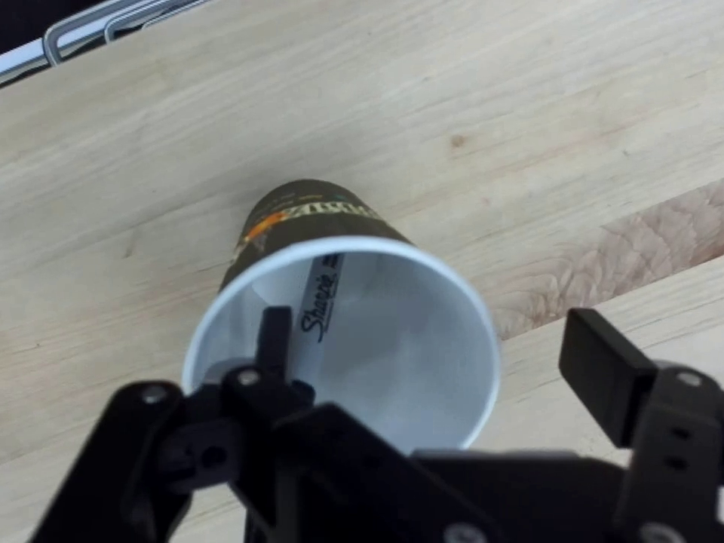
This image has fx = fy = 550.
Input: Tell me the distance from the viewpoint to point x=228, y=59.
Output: Roughly 212 millimeters.
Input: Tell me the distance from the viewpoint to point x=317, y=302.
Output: Roughly 191 millimeters.
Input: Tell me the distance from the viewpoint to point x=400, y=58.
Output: Roughly 223 millimeters.
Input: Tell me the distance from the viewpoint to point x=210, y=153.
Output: Roughly 224 millimeters.
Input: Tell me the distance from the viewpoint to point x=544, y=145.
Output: Roughly 250 millimeters.
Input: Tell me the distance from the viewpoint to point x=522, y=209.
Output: Roughly 260 millimeters.
